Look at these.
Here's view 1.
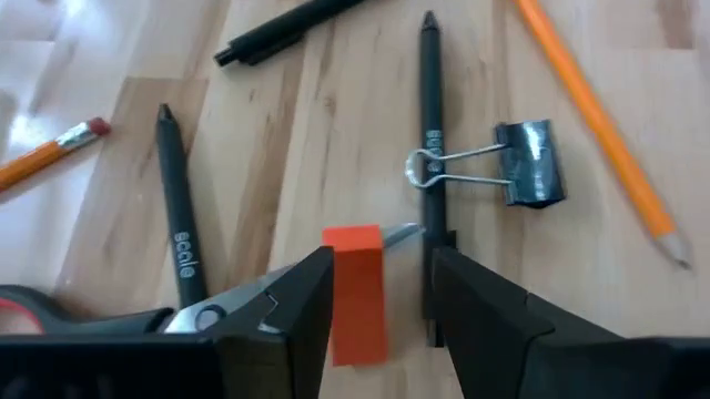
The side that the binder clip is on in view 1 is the right.
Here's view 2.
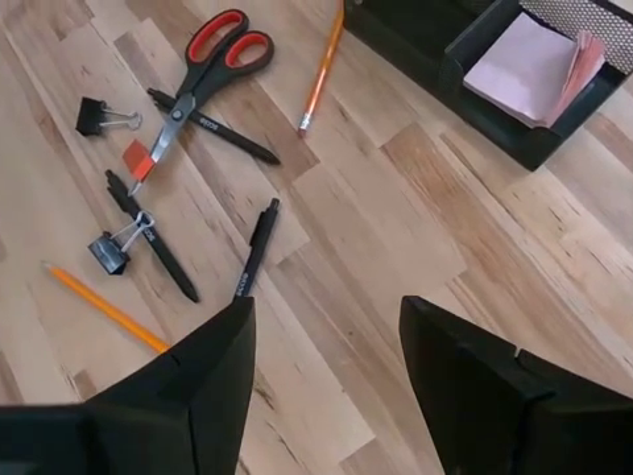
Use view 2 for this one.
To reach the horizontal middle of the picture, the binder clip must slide right.
